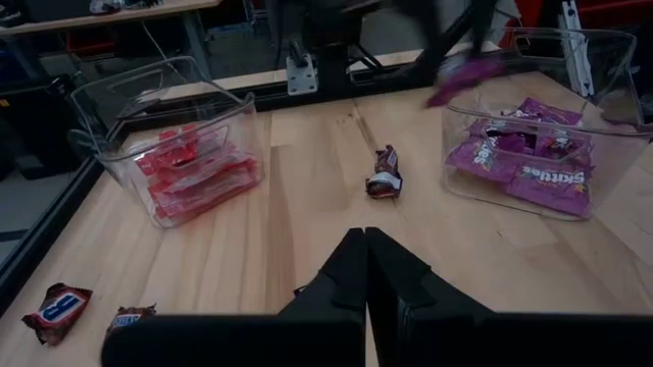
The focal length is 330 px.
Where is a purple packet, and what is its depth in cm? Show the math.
Pixel: (493, 164)
Edge pixels: (459, 145), (517, 167)
Size in pixels = √((517 − 459)² + (167 − 145)²) = 62 px
Physical size ≈ 6.1 cm
Depth = focal length × physical size ÷ size in pixels = 330 × 6.1 ÷ 62 = 32.5 cm
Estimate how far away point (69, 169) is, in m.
2.057
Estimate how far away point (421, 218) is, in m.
0.340
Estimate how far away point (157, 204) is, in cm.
35.2
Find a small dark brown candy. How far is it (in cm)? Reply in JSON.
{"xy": [384, 185], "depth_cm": 36.1}
